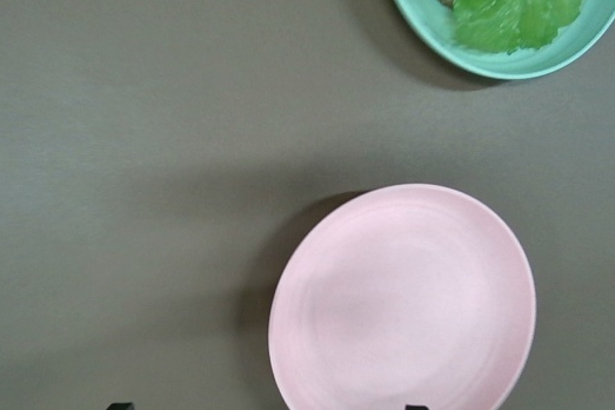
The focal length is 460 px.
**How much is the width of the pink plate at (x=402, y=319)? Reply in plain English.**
The pink plate at (x=402, y=319) is approximately 19.9 cm in width.

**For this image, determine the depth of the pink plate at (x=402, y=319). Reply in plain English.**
The pink plate at (x=402, y=319) sits 34.0 cm from the camera.

